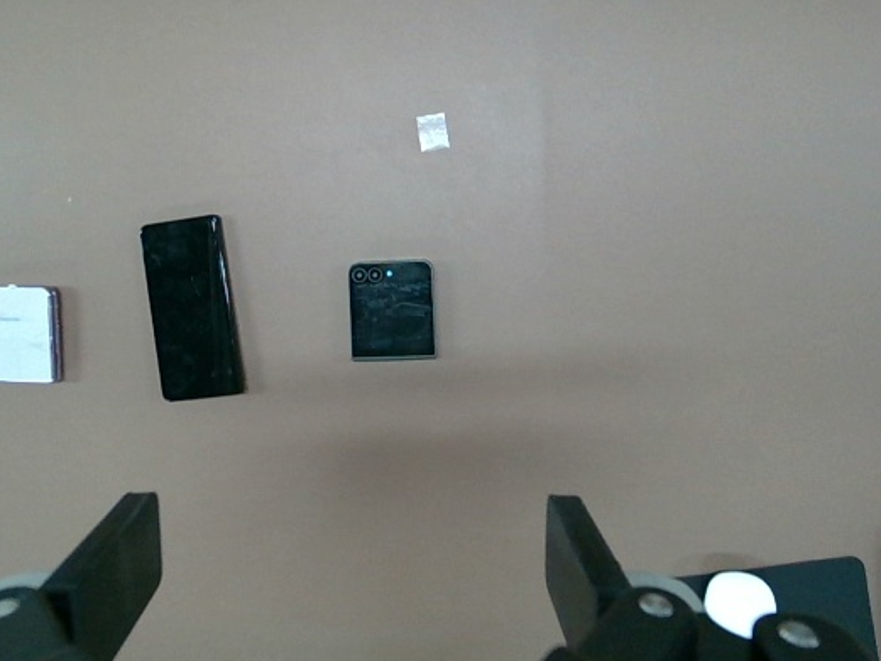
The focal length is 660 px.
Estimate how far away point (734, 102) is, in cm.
53.0
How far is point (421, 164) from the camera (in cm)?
55.3
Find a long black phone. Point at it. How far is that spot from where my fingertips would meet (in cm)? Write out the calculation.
Where the fingertips would meet: pixel (354, 510), depth: about 16.4 cm
Long black phone: pixel (193, 315), depth: about 57.2 cm
Ahead = object depth - fingertip depth = 57.2 - 16.4 = 40.8 cm
Right of the fingertips: about -16.6 cm
Down from the fingertips: about -1.6 cm
Distance = sqrt(ahead^2 + right^2 + down^2) = sqrt(40.8^2 + (-16.6)^2 + (-1.6)^2) = 44.1 cm
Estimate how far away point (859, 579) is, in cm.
54.1
